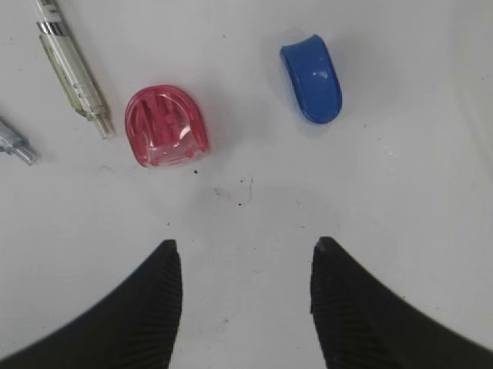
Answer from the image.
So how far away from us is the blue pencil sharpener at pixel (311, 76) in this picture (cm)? 16.2 centimeters
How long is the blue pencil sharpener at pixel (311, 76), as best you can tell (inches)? 1.5 inches
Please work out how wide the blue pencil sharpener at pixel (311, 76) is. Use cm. 1.9 centimeters
